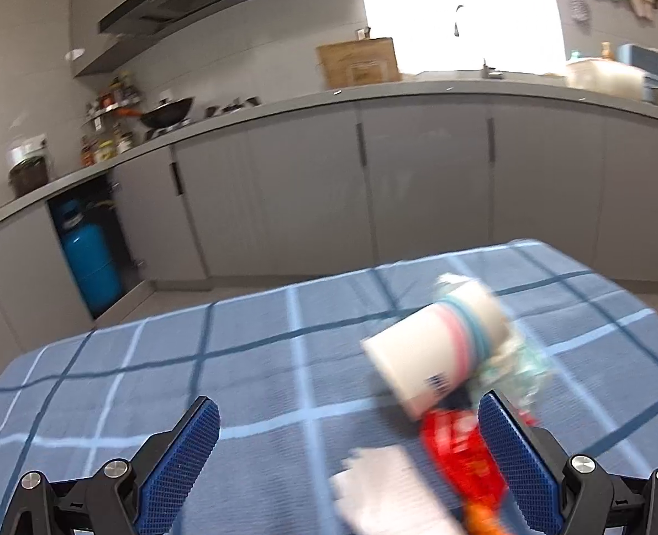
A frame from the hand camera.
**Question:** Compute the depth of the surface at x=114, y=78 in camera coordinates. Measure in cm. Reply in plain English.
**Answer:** The camera is separated from the surface at x=114, y=78 by 172 cm.

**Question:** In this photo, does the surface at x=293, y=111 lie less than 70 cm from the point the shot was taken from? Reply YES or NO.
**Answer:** NO

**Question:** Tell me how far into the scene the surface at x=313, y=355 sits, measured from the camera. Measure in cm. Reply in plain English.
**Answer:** The z-distance from the camera to the surface at x=313, y=355 is 30 cm.

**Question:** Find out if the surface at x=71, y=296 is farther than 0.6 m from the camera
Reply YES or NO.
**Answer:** YES

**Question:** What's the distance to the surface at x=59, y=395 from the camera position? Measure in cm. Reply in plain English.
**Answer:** The distance between the lens and the surface at x=59, y=395 is 29 cm.

